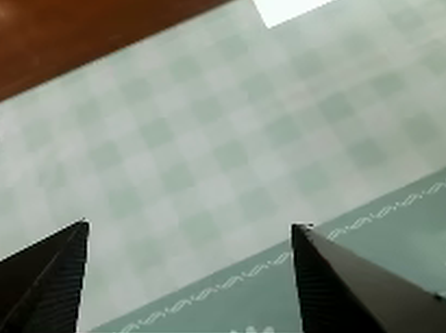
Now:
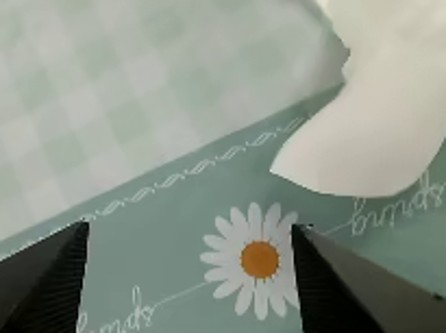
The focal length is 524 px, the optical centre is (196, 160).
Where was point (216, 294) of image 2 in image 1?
out of view
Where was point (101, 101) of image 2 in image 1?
[126, 241]
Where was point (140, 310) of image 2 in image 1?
out of view
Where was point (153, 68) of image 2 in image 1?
[170, 216]
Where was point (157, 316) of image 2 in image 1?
out of view
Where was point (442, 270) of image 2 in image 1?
out of view
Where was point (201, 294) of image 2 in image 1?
out of view
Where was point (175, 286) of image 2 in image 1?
out of view
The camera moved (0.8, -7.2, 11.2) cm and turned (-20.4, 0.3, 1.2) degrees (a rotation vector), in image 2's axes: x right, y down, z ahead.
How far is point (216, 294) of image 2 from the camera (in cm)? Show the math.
Match in image 1: out of view, so can't triangulate
Depth by eye: about 53.2 cm
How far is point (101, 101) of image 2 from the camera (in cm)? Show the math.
Match in image 1: (126, 241)
Lens distortion: small
Corrected for the turn = (126, 241) rotated by (20.4, -0.3, -1.2) degrees = (122, 54)
Parallax in y = 54 - 101 = -47 px
Pixels from centre = 54 - 160 = -106 px
Depth = (focal length * move down - pixels from centre * move ahead) / parallax = (524 * (-7.2) - (-106) * 11.2) / (-47) = (-3772.8 - (-1187.2)) / (-47) = -2585.6 / (-47) = 55.0 cm
